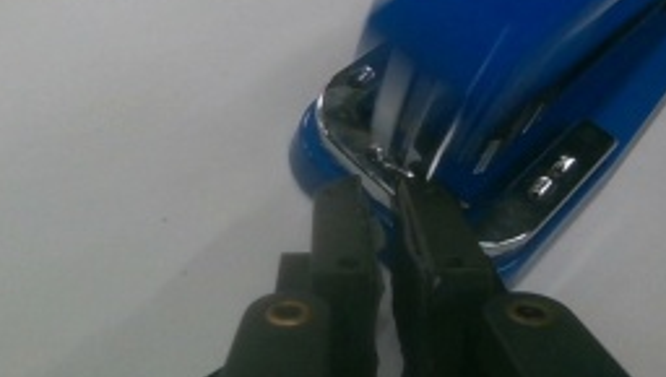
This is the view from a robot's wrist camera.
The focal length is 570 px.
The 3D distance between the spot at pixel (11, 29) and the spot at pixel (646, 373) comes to 0.167 m.
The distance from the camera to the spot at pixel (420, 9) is 0.088 m.
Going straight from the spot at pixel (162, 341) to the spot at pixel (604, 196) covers 0.102 m.
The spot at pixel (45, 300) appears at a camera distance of 0.107 m.
